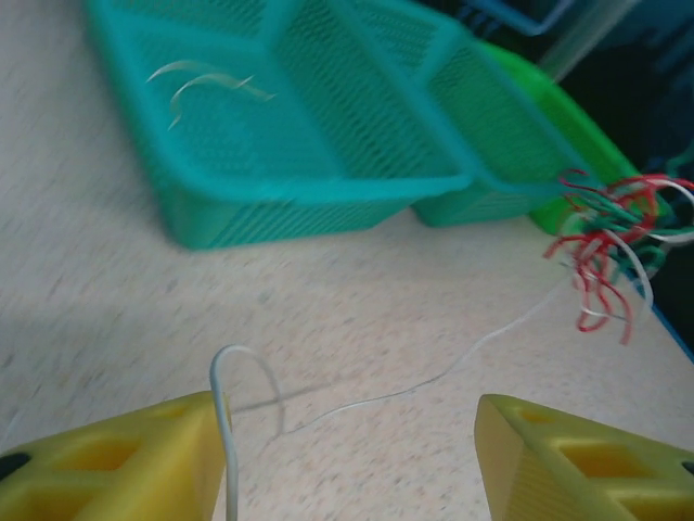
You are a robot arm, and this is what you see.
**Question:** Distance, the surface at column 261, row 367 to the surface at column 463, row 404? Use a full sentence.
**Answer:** The vector from the surface at column 261, row 367 to the surface at column 463, row 404 has a length of 17.4 cm.

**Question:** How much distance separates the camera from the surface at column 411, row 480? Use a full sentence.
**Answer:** In this image, the depth of the surface at column 411, row 480 is roughly 28.3 cm.

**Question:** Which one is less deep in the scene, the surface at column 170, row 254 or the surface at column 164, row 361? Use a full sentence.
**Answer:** For the surface at column 170, row 254 versus the surface at column 164, row 361, closer to the camera is the surface at column 164, row 361.

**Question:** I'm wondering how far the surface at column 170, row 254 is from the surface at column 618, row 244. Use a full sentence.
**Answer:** The distance of the surface at column 618, row 244 from the surface at column 170, row 254 is about 28.1 cm.

